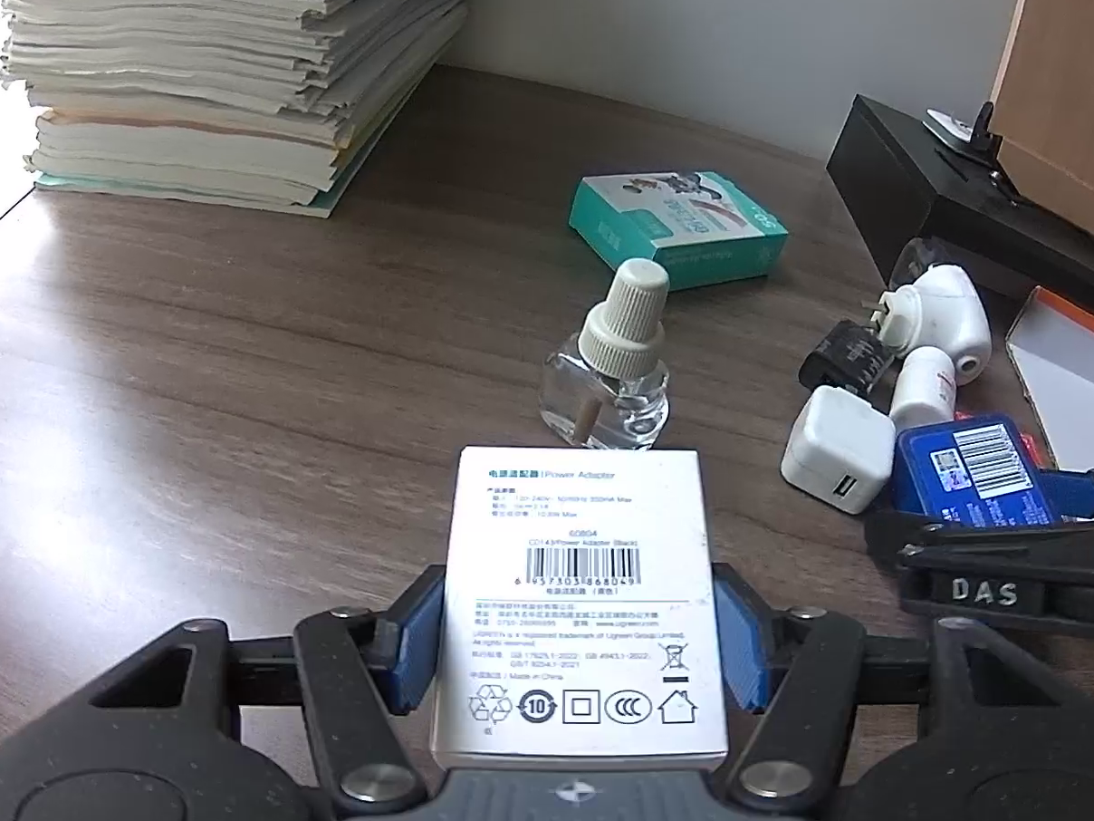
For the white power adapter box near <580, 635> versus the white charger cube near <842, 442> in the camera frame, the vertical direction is down.
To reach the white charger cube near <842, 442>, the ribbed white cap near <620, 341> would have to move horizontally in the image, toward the right.
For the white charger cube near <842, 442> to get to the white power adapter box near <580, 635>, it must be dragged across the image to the left.
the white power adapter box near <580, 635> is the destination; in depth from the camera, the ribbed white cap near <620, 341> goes closer
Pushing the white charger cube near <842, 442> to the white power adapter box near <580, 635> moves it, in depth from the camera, closer
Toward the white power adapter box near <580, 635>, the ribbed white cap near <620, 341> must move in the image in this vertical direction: down.
